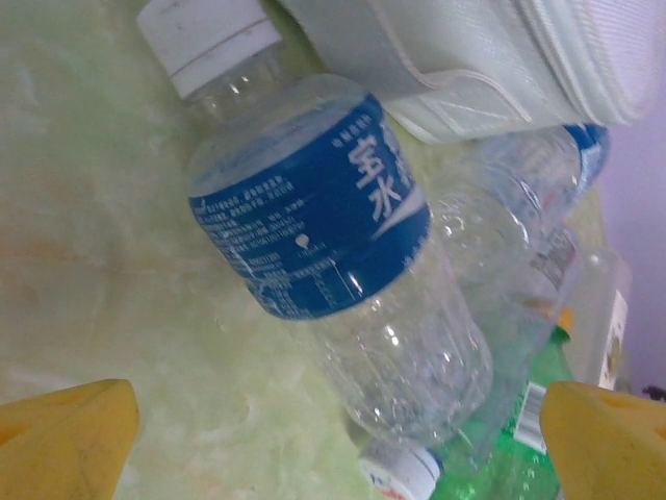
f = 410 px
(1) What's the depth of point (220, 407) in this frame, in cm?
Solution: 14.8
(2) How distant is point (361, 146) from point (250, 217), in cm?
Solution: 3.2
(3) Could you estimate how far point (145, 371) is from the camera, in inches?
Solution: 5.1
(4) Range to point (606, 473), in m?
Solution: 0.071
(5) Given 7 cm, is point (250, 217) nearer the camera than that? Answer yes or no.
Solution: no
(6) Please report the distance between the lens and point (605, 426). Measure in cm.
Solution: 7.1
